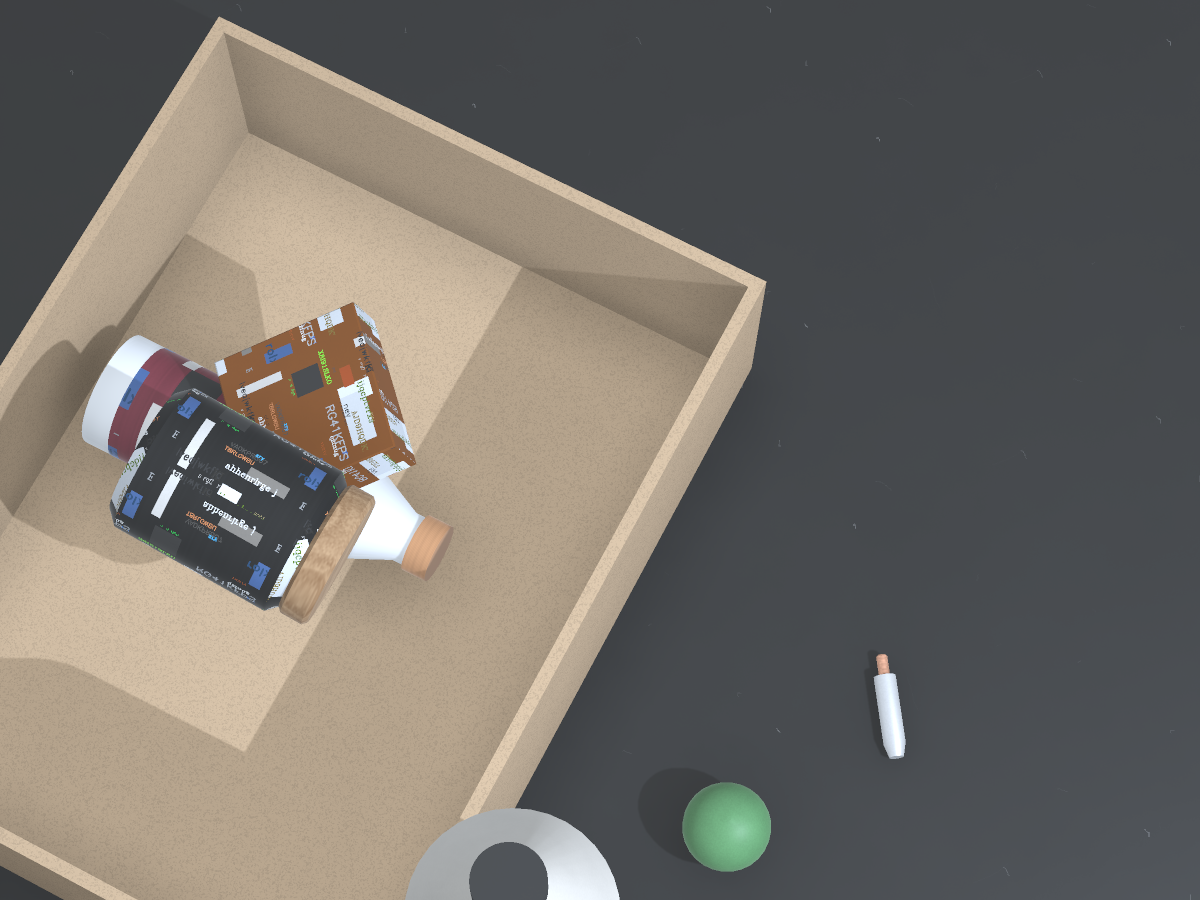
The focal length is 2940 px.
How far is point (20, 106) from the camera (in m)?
1.554
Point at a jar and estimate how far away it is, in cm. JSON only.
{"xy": [240, 505], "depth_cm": 132.2}
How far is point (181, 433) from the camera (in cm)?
132.6
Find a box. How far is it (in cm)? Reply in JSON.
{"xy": [324, 394], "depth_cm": 140.2}
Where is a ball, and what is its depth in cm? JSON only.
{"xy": [726, 827], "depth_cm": 139.3}
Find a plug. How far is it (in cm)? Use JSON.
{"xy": [889, 709], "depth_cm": 144.4}
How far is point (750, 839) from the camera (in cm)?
139.6
